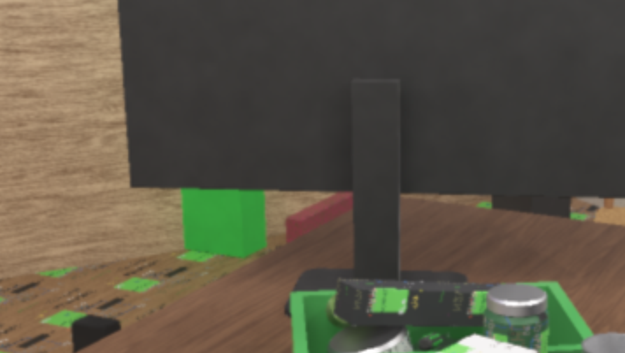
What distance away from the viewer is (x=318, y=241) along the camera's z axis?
1.80 metres

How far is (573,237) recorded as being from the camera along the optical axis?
1.78 meters

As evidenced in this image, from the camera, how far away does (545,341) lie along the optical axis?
1.13 m

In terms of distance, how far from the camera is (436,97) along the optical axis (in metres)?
1.48

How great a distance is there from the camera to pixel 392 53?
58.11 inches

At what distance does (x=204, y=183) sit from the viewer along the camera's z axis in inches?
61.16
